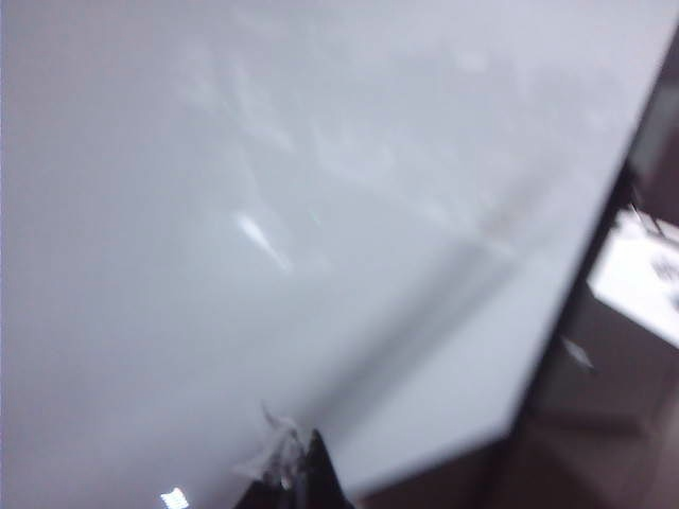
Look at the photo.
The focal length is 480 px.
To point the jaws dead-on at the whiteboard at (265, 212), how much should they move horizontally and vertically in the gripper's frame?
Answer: left by 0.06 m, then down by 0.08 m
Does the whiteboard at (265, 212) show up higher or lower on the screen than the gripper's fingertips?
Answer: higher
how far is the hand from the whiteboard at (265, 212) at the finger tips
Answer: 0.31 m
